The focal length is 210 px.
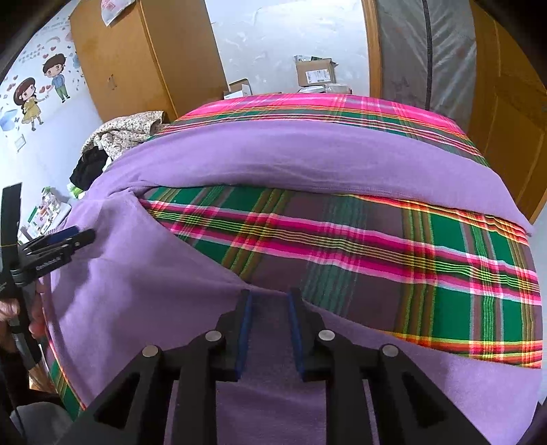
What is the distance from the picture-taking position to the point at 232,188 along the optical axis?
22.0 cm

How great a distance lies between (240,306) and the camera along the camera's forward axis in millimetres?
97

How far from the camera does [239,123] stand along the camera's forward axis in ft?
1.043

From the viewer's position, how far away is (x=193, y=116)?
487mm

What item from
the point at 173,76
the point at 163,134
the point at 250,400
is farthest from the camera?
the point at 173,76

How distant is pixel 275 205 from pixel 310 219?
3.7 centimetres

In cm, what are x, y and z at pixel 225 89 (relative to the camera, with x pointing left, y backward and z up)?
(31.7, -118.0, 106.3)

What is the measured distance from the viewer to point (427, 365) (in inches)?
3.18

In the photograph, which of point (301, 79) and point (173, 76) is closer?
point (173, 76)

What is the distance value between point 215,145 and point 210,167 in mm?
69

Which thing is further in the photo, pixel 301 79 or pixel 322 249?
pixel 301 79

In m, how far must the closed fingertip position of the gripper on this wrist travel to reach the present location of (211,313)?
0.043

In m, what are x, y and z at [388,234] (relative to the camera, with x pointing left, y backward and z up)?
(-0.094, -0.148, 0.004)

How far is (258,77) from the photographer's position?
1075mm

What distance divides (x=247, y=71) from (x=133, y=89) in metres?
0.745

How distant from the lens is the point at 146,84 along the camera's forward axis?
0.732m

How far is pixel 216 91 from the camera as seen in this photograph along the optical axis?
43.72 inches

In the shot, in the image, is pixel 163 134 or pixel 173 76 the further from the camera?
pixel 173 76

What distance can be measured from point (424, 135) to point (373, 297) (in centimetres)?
31.7

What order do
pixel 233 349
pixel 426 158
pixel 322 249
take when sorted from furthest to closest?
pixel 426 158 > pixel 322 249 > pixel 233 349

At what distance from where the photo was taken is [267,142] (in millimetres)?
261

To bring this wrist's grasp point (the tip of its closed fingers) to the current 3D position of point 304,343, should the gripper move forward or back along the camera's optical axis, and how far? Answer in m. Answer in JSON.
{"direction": "back", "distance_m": 0.054}

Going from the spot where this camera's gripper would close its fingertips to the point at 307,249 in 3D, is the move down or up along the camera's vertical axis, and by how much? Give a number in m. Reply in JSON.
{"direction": "up", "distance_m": 0.030}

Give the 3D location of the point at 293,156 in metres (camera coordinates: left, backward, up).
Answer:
(-0.026, -0.228, 0.096)

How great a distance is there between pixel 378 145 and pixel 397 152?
25mm

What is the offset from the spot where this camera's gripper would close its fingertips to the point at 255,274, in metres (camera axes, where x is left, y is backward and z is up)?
(0.012, -0.020, 0.012)

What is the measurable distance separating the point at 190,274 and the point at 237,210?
0.075m
